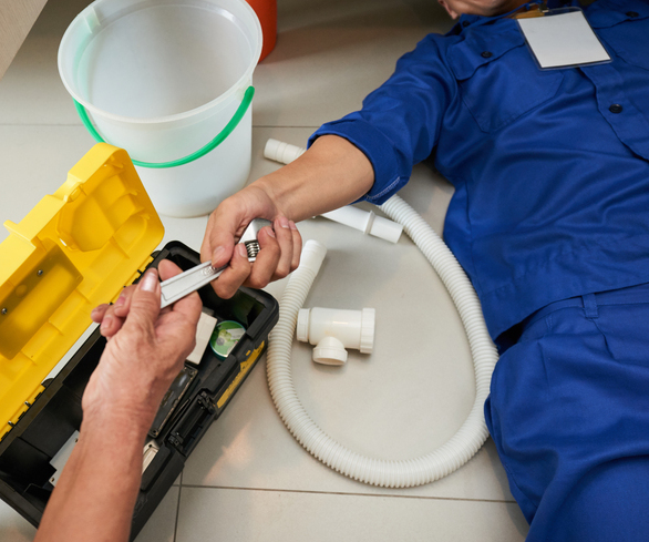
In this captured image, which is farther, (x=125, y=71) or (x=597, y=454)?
(x=125, y=71)

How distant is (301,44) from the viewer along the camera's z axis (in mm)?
1295

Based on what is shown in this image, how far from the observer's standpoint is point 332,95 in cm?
122

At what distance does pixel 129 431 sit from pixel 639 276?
0.70m

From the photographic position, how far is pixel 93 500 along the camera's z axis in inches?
17.7

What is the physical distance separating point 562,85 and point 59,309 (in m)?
0.85

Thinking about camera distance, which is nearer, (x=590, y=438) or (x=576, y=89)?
(x=590, y=438)

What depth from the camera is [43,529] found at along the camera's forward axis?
0.45 m

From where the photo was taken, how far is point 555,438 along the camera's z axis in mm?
694

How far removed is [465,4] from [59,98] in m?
0.91

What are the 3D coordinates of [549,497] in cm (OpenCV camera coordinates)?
(28, 28, 66)

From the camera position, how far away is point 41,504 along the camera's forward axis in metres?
0.66

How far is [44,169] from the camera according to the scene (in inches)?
43.3

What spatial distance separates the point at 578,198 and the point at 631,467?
0.39 metres

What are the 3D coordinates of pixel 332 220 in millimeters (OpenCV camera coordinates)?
(16, -101, 1042)

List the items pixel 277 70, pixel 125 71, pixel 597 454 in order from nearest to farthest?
pixel 597 454 → pixel 125 71 → pixel 277 70

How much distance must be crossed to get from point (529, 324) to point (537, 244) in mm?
127

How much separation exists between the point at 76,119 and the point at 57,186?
0.19 m

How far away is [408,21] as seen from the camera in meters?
1.35

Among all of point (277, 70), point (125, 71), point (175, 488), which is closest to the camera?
point (175, 488)

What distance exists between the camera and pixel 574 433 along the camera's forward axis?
68 cm

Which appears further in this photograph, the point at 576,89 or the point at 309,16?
the point at 309,16

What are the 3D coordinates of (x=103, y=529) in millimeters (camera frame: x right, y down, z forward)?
(-186, 217, 441)
